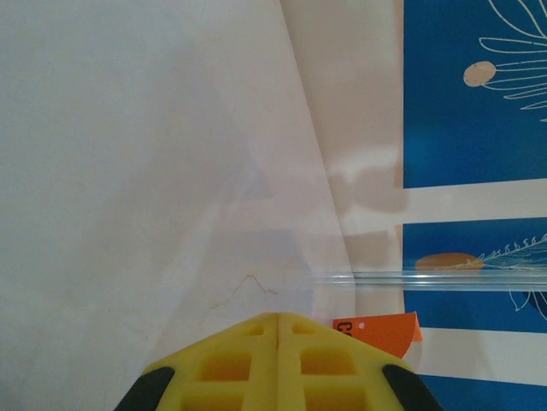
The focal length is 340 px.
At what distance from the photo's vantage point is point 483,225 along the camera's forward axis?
68.5 cm

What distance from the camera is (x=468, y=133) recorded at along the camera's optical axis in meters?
0.492

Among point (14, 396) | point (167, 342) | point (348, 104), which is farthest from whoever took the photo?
point (348, 104)

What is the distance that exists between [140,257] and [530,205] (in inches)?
27.99

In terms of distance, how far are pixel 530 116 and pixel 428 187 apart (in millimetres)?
189

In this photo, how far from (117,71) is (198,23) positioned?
0.083 m

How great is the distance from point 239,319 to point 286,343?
15.3cm

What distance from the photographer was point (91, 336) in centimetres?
10.9

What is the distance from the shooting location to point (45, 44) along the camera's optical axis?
0.100m

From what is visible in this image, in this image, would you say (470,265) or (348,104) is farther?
(470,265)

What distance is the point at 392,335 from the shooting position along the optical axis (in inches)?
19.11

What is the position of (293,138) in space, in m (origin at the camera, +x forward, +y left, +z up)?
(0.379, -0.022, 0.075)

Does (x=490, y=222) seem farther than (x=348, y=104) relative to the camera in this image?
Yes

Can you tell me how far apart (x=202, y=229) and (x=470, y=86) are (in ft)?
1.371

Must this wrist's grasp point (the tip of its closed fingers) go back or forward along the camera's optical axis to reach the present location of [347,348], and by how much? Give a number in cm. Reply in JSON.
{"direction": "back", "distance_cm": 2.3}

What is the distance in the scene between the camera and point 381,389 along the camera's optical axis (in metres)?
0.056

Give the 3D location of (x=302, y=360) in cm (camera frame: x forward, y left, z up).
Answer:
(7.0, -0.6, -3.2)

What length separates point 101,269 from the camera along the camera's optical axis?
115 mm

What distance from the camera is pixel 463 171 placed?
562 millimetres

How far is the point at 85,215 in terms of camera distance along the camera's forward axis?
0.110 meters

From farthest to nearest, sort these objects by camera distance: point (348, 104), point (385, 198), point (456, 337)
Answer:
point (456, 337) > point (385, 198) > point (348, 104)

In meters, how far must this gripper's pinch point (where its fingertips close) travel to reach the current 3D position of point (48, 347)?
0.066

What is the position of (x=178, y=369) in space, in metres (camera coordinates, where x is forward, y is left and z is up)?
(0.063, 0.018, -0.031)

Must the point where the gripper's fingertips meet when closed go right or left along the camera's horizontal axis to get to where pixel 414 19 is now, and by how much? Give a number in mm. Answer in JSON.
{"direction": "right", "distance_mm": 155}

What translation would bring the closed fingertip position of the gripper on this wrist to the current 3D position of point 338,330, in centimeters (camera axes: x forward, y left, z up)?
(44.1, -10.1, -16.4)

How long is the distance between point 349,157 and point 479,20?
0.824 feet
